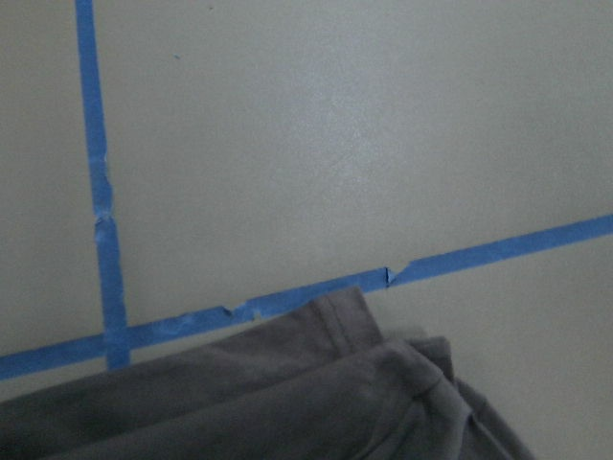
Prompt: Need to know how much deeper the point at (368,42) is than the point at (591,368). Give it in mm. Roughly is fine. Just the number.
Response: 68

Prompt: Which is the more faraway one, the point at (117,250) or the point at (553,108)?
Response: point at (553,108)

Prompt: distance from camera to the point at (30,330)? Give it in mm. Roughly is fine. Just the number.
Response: 194

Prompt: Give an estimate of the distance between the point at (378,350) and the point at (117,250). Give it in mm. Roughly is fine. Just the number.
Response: 131

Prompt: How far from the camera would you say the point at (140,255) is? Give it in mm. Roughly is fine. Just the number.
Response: 210

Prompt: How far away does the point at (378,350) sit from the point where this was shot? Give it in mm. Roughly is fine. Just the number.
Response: 199

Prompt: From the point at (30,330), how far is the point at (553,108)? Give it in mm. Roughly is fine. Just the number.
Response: 296

